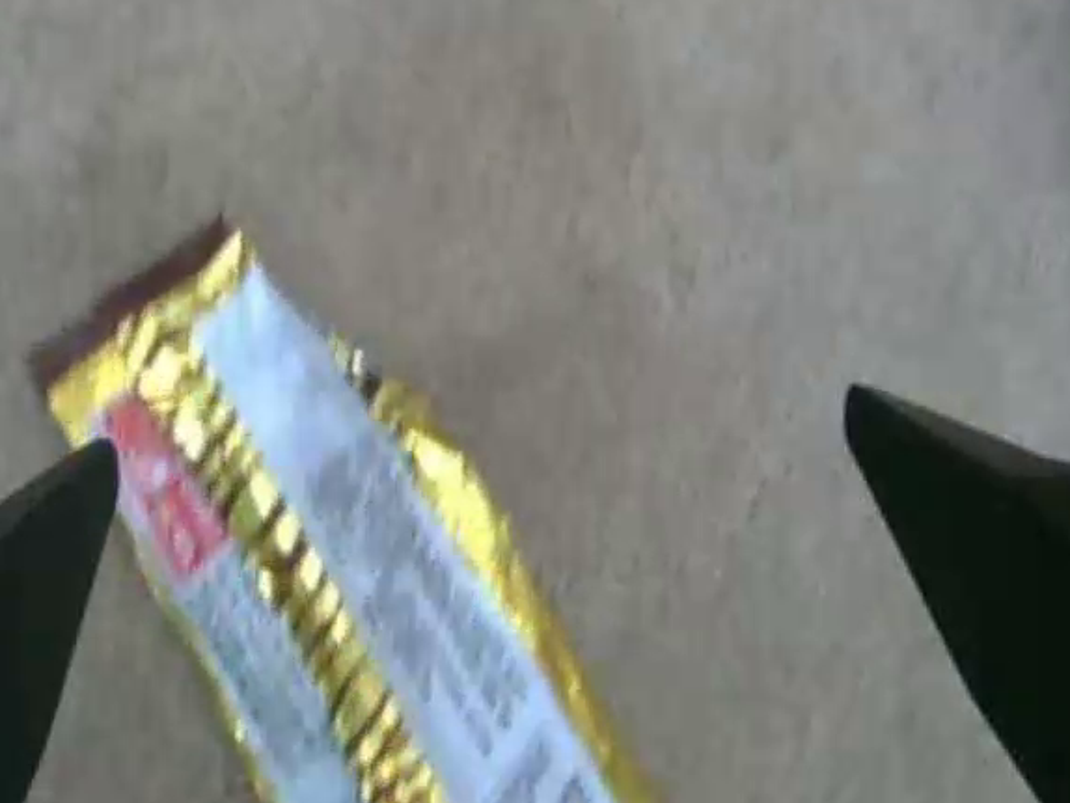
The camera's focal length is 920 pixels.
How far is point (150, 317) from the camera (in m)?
0.212
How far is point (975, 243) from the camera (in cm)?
29.4
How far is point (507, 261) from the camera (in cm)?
24.5
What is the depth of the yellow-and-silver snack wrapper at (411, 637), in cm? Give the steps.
Actual size: about 7.5 cm
Opposite edges: (233, 736), (528, 573)
Apparent size = sqrt((528 - 233)^2 + (736 - 573)^2) = 337 px
Depth = focal length * actual size / apparent size = 920 * 7.5 / 337 = 20.5 cm
